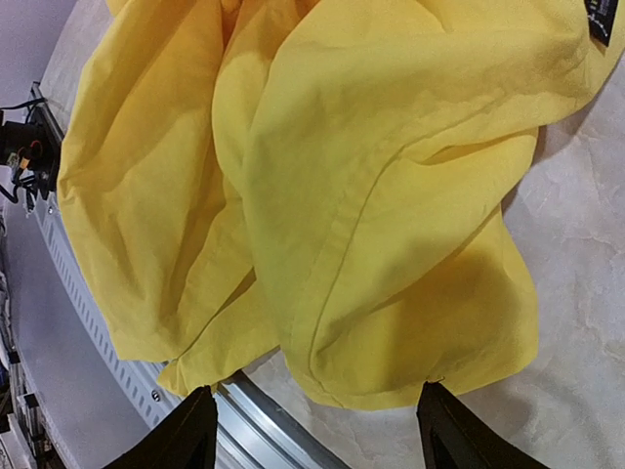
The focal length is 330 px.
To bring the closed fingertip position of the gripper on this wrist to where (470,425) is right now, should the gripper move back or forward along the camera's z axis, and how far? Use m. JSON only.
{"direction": "back", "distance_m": 0.028}

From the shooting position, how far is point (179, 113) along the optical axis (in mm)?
142

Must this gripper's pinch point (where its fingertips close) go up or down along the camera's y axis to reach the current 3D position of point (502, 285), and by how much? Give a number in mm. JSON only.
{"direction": "up", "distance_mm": 32}

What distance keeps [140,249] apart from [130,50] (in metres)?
0.091

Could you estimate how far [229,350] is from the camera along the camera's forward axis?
159 mm

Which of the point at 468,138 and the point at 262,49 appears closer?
the point at 468,138

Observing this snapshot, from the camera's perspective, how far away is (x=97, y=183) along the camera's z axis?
5.11 inches

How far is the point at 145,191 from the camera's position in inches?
5.63

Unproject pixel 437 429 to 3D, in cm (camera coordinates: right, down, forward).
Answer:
(3.4, 5.4, 7.7)

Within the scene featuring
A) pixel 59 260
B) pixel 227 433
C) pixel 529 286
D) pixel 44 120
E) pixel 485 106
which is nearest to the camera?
pixel 485 106

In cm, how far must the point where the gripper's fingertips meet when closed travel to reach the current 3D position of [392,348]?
4.6

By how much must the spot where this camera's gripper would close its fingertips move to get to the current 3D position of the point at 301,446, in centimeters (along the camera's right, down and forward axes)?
(-0.9, 7.6, 8.0)

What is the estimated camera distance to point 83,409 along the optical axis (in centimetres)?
31.7

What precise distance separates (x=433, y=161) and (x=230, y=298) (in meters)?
0.111

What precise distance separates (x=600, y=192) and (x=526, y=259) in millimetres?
47

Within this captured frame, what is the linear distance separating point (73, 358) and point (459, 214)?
1.413 ft

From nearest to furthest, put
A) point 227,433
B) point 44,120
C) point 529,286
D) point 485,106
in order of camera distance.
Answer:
1. point 485,106
2. point 529,286
3. point 227,433
4. point 44,120

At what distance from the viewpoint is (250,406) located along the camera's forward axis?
189 millimetres

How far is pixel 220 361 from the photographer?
0.527 ft

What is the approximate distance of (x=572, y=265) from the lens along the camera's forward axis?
0.113 meters

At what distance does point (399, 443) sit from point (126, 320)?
160mm

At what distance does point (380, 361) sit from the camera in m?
0.127

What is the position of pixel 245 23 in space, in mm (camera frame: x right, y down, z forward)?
(-32, -97, 132)

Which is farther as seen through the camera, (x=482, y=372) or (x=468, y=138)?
(x=482, y=372)

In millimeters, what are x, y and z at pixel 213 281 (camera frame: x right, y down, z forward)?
(-50, 24, 158)

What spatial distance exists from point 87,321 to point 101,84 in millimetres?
278

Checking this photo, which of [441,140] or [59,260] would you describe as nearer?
[441,140]
